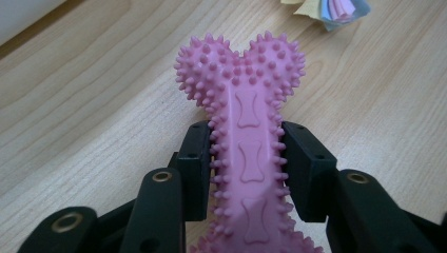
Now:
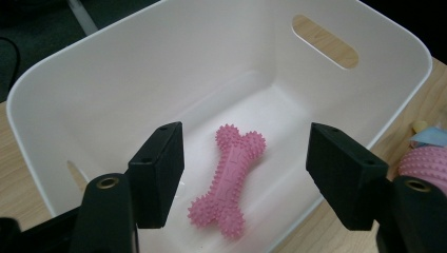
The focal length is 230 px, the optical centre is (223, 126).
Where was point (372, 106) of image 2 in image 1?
out of view
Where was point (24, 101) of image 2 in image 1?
out of view
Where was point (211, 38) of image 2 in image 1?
out of view
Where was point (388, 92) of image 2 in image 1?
out of view
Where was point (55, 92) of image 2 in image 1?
out of view
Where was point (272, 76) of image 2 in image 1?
out of view
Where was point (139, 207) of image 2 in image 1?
on the gripper
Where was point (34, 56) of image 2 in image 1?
out of view
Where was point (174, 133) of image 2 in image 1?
on the gripper
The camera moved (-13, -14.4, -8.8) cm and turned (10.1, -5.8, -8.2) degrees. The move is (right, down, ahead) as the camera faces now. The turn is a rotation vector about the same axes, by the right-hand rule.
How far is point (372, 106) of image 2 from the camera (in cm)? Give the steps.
Match in image 1: out of view, so can't triangulate
Depth by eye ≈ 21.5 cm
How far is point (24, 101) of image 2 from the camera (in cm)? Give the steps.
Match in image 1: out of view, so can't triangulate
Depth by eye ≈ 14.5 cm
